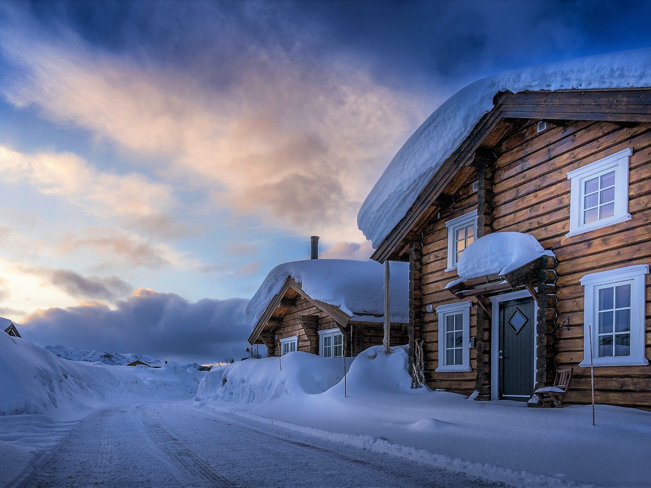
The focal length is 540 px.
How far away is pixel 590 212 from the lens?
978cm

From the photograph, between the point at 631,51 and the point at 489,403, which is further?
the point at 489,403

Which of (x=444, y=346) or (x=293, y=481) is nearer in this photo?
(x=293, y=481)

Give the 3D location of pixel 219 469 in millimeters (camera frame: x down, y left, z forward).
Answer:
(2662, 1247, 6333)

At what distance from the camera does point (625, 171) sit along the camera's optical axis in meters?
9.07

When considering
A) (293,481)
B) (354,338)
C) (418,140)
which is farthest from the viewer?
(354,338)

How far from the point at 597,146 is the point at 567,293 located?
108 inches

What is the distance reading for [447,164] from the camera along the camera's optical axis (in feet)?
42.9

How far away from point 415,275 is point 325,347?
7399 mm

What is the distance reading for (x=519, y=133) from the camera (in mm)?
11716

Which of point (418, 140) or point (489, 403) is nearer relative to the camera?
point (489, 403)

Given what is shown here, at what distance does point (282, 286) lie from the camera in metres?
22.0

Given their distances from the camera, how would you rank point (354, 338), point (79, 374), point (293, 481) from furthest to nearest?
point (79, 374)
point (354, 338)
point (293, 481)

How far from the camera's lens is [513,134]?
11881 millimetres

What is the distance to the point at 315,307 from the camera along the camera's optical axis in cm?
2166

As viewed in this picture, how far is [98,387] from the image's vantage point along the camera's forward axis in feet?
94.2

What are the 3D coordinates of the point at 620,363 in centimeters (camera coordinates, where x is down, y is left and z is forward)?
(194, -479, 866)

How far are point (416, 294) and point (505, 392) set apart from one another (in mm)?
4053

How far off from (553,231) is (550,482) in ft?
20.7

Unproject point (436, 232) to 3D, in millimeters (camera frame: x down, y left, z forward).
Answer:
(-319, -3049, 14713)

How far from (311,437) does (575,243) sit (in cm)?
600

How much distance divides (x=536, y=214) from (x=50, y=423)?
11447mm

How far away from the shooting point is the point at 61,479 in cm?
590
